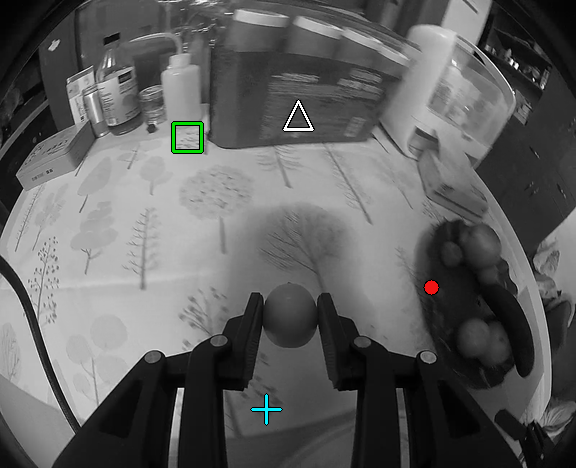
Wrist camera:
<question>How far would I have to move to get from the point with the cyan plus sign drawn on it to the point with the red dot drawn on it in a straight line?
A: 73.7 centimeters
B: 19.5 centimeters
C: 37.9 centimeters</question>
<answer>B</answer>
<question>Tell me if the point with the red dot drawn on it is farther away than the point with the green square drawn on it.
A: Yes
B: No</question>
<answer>B</answer>
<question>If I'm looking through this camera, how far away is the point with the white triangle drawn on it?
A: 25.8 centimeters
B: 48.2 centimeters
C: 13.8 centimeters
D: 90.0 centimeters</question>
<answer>A</answer>
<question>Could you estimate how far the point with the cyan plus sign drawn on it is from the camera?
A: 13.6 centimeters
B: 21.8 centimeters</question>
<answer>A</answer>
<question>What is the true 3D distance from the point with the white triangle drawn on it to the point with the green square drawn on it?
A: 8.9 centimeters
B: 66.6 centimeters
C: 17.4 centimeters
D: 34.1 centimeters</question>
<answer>C</answer>
